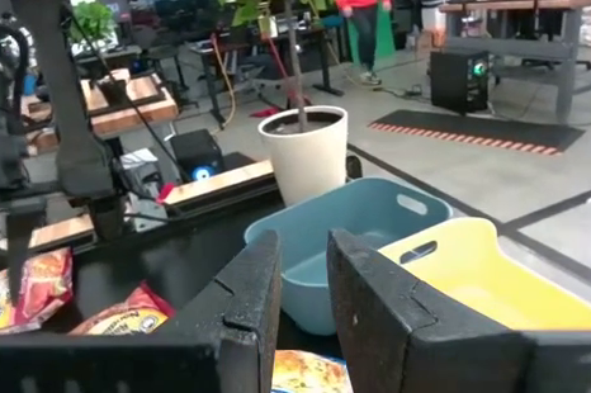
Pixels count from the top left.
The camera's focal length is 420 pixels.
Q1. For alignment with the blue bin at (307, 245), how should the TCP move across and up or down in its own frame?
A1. right by 3.2 cm, down by 20.1 cm

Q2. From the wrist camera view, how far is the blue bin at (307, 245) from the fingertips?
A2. 41.0 cm

